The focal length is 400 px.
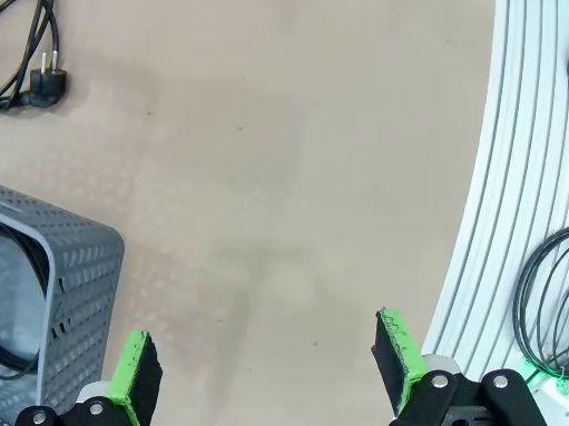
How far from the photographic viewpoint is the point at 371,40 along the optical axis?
12.92 inches

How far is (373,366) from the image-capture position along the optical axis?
0.342 meters

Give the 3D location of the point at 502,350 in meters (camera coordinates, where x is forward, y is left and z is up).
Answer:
(0.488, -0.310, -0.193)

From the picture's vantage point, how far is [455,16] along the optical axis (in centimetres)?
32.5

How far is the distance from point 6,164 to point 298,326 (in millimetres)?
332

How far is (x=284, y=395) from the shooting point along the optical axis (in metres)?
0.345

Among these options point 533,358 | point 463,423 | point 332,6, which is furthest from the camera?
point 533,358

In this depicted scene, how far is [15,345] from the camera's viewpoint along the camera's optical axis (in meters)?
0.347

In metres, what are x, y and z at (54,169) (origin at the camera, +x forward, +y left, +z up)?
(0.339, 0.219, 0.042)

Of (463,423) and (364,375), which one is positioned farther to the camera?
(364,375)

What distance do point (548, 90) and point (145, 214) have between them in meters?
0.545

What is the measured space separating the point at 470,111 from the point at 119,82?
1.048 ft

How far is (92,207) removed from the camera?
34.0cm

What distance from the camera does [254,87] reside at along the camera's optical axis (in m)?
0.332

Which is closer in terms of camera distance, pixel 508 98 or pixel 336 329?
pixel 336 329

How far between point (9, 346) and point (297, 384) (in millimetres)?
310

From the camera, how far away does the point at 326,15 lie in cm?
32.8

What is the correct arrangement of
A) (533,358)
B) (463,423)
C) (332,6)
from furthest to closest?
(533,358)
(332,6)
(463,423)

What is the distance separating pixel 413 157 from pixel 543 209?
0.952 ft

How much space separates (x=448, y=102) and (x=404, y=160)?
0.068m

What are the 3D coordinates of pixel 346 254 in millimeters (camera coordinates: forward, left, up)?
(337, -53, -35)

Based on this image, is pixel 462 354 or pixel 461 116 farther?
pixel 462 354

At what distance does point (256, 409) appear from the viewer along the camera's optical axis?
0.346m
